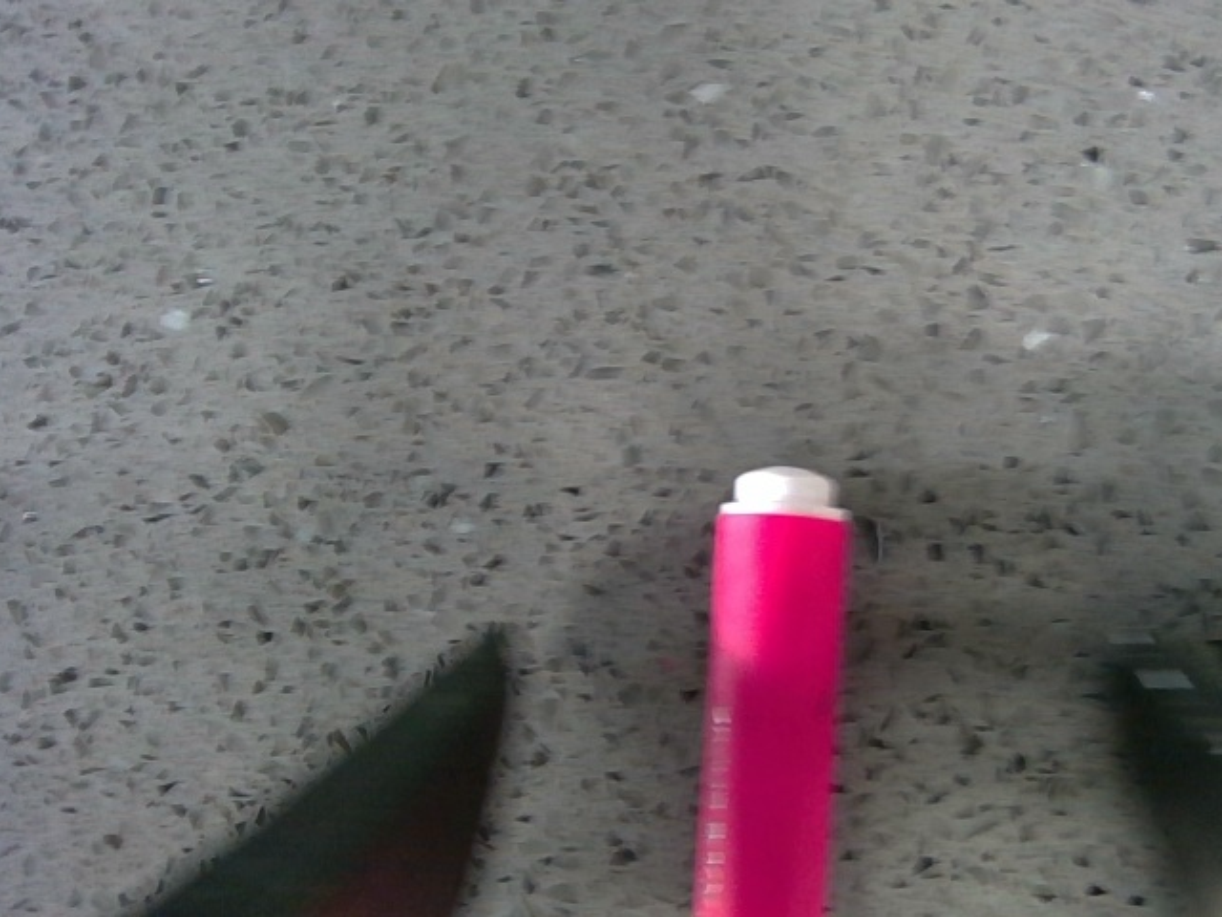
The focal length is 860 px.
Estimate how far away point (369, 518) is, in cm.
11.5
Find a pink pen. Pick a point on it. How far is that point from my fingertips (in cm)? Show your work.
Where the fingertips would meet: pixel (808, 659), depth ≈ 10.0 cm
Pink pen: pixel (783, 526), depth ≈ 9.4 cm
Ahead = object depth - fingertip depth = 9.4 - 10.0 = -0.6 cm
Right of the fingertips ≈ -0.3 cm
Down from the fingertips ≈ -1.6 cm
Straight-line distance = √(ahead² + right² + down²) = √((-0.6)² + (-0.3)² + (-1.6)²) = 1.7 cm
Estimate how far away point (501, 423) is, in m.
0.115
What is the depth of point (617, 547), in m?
0.111
